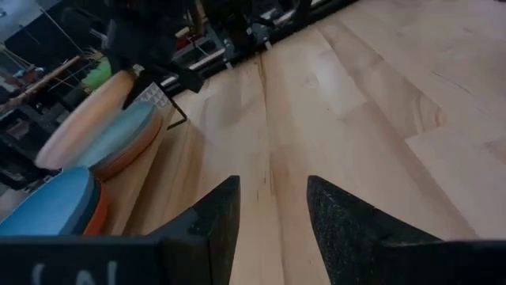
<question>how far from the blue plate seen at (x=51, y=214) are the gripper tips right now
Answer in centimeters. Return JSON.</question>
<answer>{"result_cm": 29.7}</answer>
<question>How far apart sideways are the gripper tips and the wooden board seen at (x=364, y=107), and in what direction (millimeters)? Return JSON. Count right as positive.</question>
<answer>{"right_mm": 124}</answer>
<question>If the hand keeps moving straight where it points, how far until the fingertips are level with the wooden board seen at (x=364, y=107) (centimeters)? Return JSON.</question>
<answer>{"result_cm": 21.4}</answer>
